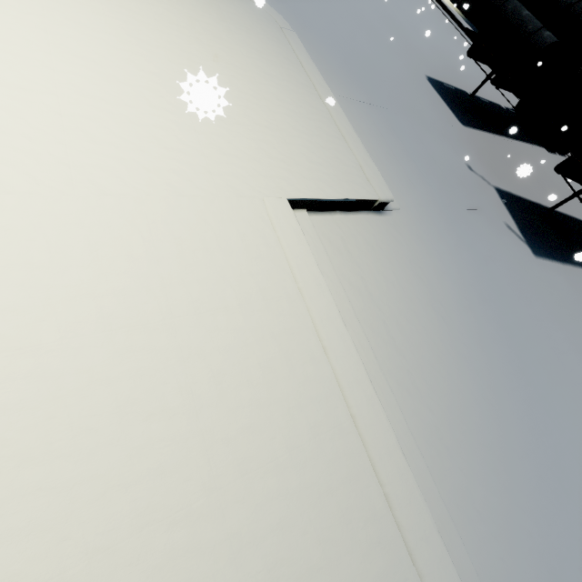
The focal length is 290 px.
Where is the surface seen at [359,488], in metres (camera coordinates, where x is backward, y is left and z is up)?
(-2.34, -0.55, -1.59)

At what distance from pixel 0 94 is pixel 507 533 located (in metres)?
6.47

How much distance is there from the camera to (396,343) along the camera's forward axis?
359cm

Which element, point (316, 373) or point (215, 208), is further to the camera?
point (215, 208)

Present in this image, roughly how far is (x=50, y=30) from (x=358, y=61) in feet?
22.7

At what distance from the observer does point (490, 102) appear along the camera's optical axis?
1188cm

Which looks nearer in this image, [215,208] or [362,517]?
[362,517]

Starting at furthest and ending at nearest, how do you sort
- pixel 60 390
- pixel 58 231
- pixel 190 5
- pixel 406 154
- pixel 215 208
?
pixel 406 154 > pixel 190 5 > pixel 215 208 > pixel 58 231 > pixel 60 390

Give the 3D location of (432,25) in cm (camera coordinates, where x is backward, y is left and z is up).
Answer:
(-1407, -684, 1286)

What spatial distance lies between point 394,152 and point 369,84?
249 centimetres

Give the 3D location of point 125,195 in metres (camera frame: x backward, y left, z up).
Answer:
(-2.63, 1.50, 0.87)

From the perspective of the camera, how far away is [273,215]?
3260 millimetres

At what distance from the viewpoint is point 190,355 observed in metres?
2.25

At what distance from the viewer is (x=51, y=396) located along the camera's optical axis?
180 cm

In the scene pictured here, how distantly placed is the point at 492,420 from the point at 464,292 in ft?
6.41

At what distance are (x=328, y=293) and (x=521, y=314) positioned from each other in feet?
14.0

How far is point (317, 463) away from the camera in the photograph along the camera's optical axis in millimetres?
2287

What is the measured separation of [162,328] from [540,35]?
1097 centimetres

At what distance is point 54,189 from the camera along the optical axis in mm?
2379

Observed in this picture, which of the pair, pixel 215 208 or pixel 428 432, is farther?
pixel 428 432

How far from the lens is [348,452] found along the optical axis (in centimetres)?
243

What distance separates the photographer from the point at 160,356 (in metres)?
2.15

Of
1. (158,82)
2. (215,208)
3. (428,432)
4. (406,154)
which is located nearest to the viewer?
(215,208)
